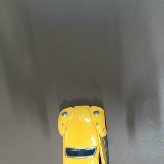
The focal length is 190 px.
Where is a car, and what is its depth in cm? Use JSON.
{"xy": [85, 152], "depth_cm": 16.3}
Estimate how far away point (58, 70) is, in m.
0.187
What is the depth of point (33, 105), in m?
0.197
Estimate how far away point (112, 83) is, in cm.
18.5
